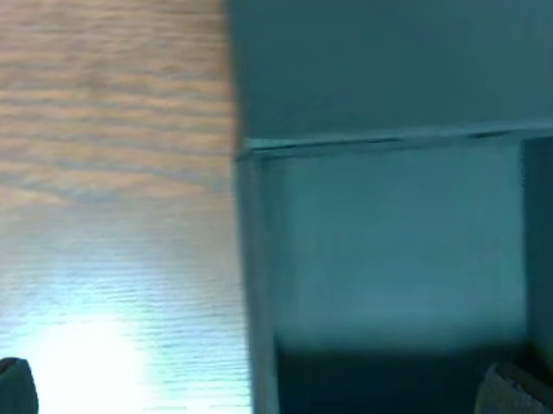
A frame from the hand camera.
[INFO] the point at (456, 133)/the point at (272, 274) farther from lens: The point at (272, 274)
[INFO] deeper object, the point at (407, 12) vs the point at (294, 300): The point at (294, 300)
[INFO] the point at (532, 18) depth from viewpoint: 11.1 inches
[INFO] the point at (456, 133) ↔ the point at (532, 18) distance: 4.0 inches
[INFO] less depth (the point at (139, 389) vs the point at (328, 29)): The point at (328, 29)
